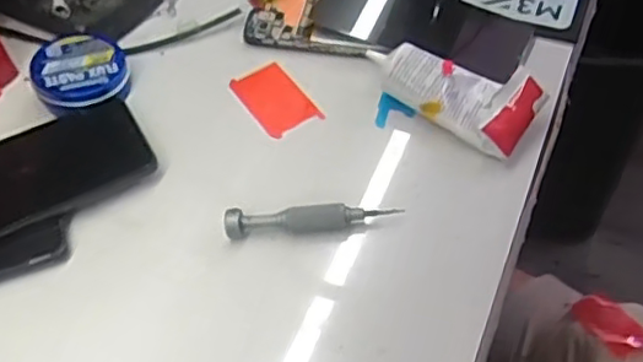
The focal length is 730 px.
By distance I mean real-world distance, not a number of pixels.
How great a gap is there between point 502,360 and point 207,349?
0.975 feet

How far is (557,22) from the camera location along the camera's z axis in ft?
1.815

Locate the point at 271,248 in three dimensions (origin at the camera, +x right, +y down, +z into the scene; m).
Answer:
(-0.030, 0.042, 0.462)

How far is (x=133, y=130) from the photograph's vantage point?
0.508 meters

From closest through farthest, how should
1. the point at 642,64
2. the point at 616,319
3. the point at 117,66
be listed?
1. the point at 117,66
2. the point at 616,319
3. the point at 642,64

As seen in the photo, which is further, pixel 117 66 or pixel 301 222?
pixel 117 66

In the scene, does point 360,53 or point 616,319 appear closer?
point 360,53

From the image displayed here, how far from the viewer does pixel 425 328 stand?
1.386 feet

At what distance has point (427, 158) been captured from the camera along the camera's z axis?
1.607 ft

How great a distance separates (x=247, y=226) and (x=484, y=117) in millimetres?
169

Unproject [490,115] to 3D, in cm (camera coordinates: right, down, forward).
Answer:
(11.2, -4.3, 47.4)

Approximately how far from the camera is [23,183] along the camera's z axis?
507 mm

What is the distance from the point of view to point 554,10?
1.850 feet

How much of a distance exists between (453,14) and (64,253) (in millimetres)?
335

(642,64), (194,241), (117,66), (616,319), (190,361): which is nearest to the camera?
(190,361)

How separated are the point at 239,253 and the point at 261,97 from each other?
0.133 meters

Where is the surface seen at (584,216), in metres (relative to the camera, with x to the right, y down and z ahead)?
(0.447, 0.061, 1.200)

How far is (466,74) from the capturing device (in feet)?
1.656

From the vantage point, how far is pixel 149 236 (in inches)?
18.71

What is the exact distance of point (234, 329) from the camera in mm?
435

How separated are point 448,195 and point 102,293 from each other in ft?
0.721

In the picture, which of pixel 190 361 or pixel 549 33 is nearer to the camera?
pixel 190 361

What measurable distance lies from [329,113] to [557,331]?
27.3cm
